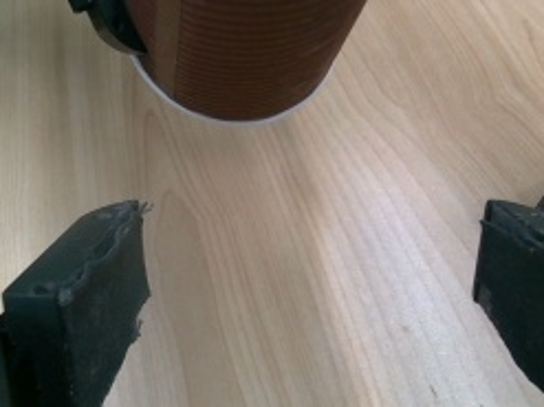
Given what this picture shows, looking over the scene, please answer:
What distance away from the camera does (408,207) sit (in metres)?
0.224

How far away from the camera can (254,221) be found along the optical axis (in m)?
0.229

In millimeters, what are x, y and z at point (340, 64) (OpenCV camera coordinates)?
(40, -81, 278)

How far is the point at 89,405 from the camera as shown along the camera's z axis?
0.073 m

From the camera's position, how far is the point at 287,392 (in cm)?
18.7

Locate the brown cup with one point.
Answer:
[247, 16]

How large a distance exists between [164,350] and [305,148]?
120mm

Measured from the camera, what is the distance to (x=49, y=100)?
291 millimetres

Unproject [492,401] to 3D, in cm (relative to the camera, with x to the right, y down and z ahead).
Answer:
(8.2, 7.4, 17.7)

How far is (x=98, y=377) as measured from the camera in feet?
0.249

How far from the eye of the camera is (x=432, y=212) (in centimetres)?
22.1

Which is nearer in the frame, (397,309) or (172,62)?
(172,62)

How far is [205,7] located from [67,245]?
0.238ft

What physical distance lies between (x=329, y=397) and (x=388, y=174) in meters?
0.108

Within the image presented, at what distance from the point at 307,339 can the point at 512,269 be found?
121 millimetres

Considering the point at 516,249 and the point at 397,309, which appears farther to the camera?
the point at 397,309

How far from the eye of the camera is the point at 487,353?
186 mm
